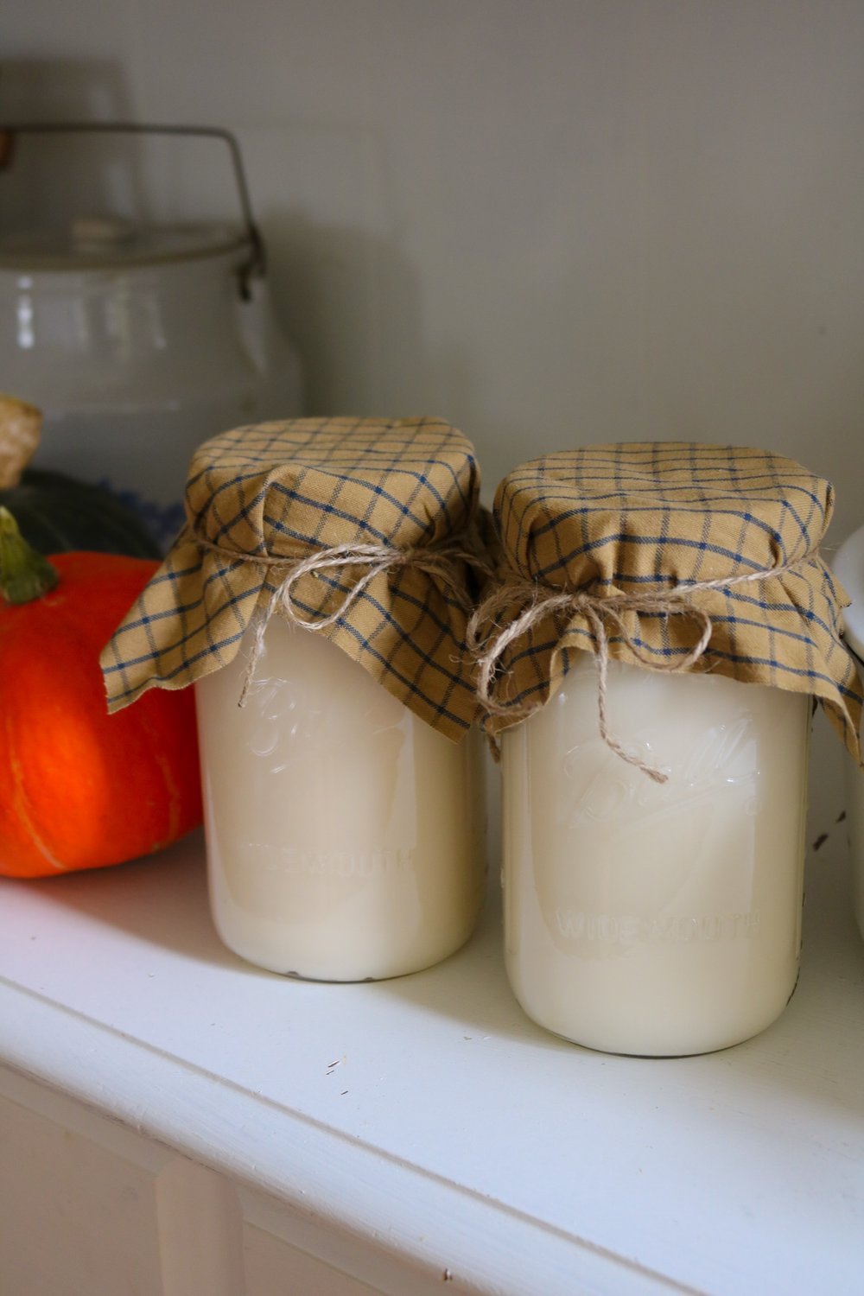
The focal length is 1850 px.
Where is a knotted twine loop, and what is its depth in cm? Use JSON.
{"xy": [599, 629], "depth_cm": 55.7}
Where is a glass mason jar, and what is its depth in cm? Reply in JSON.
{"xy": [657, 860], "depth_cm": 59.0}
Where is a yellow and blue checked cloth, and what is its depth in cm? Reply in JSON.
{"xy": [303, 523], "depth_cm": 59.8}
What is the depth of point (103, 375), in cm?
89.2
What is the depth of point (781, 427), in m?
0.812
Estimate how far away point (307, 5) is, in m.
0.893
